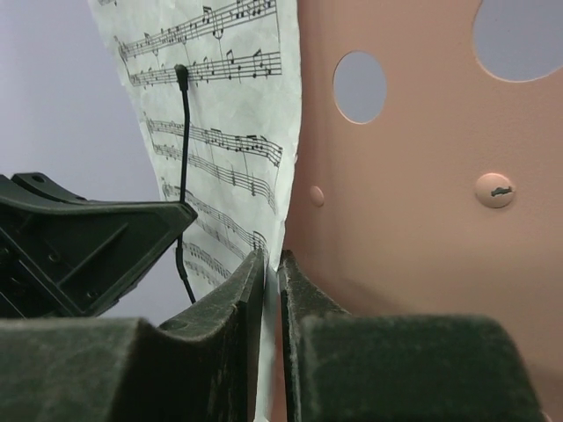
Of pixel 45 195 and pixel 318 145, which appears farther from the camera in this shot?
pixel 45 195

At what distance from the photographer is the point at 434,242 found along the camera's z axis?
0.10 meters

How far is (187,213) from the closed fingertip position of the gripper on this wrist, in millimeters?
68

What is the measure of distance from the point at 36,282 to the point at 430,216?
0.669 ft

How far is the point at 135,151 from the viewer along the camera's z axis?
701mm

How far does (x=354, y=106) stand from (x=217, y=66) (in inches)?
2.87

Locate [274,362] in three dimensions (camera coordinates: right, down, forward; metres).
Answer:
(-0.004, 0.067, 0.154)

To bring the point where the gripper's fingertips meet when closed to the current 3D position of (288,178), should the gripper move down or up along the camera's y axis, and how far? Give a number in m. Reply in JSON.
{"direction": "up", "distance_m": 0.032}

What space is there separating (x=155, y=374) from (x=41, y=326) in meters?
0.01

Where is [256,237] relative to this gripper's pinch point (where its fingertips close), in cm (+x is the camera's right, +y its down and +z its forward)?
(-0.7, -0.8, 1.0)

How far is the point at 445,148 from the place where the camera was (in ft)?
0.28

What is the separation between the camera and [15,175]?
8.10 inches

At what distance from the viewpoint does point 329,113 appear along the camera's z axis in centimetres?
11.4

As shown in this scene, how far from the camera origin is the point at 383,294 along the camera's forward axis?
0.12 m

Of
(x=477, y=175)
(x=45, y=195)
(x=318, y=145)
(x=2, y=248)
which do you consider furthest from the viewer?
(x=45, y=195)

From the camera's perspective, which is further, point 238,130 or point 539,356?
point 238,130

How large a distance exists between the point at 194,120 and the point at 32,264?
117 millimetres

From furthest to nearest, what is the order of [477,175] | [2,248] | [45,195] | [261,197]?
[45,195] > [2,248] > [261,197] > [477,175]

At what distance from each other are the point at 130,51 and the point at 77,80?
0.52m

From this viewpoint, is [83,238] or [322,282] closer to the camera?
[322,282]

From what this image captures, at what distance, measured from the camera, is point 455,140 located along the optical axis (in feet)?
0.27

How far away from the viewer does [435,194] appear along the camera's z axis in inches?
3.59

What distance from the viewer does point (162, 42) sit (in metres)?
0.18

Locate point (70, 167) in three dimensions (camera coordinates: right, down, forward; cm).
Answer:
(-39.1, -8.5, 62.6)

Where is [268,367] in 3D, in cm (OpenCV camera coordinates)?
(-0.7, 6.8, 15.3)

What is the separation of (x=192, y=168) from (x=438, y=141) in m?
0.15

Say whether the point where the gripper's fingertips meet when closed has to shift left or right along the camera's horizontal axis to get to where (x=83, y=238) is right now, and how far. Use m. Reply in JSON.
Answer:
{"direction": "left", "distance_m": 0.108}
